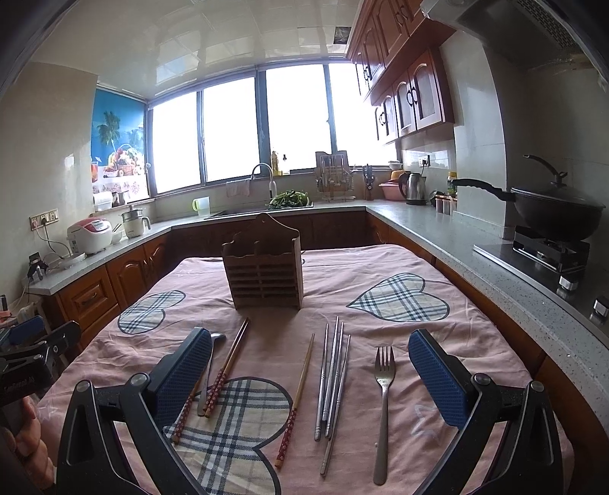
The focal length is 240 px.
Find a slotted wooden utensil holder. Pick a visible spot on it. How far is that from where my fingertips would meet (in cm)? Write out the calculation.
Where the fingertips would meet: at (311, 326), depth: about 12.9 cm
Slotted wooden utensil holder: at (264, 267), depth: about 43.5 cm
Forward = object depth - fingertip depth = 43.5 - 12.9 = 30.6 cm
Right of the fingertips: about -8.6 cm
Down from the fingertips: about -2.6 cm
Distance = sqrt(forward^2 + right^2 + down^2) = sqrt(30.6^2 + (-8.6)^2 + (-2.6)^2) = 31.9 cm
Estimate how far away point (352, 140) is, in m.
2.013
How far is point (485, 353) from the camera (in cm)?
25.7
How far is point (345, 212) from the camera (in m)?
1.491
